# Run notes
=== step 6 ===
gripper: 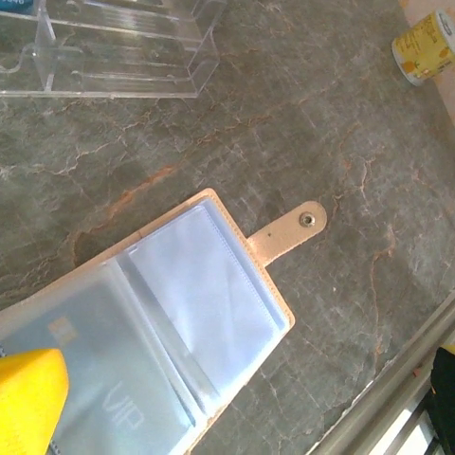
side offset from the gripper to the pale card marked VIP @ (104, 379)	6.1 cm to the left
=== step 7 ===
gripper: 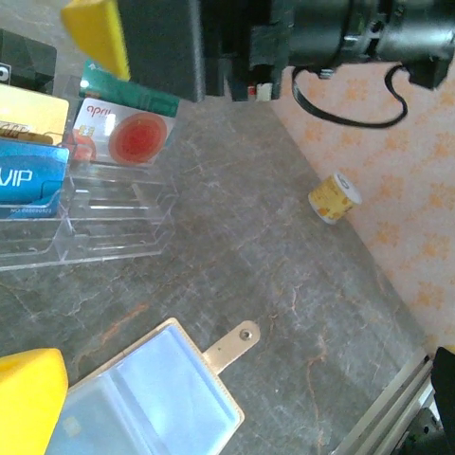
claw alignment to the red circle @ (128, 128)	9.8 cm to the left, then 1.3 cm up
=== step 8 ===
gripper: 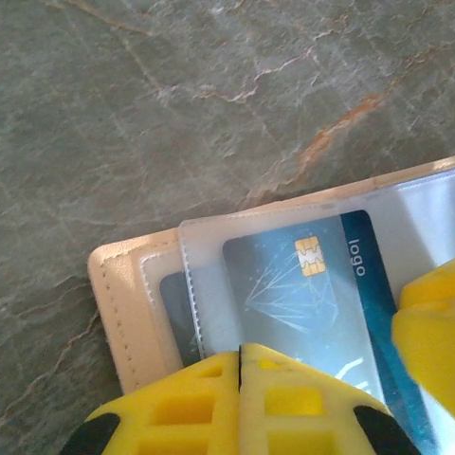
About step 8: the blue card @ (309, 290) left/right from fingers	1.8 cm to the right
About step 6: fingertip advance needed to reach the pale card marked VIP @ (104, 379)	4.6 cm
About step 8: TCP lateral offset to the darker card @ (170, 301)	2.0 cm to the left
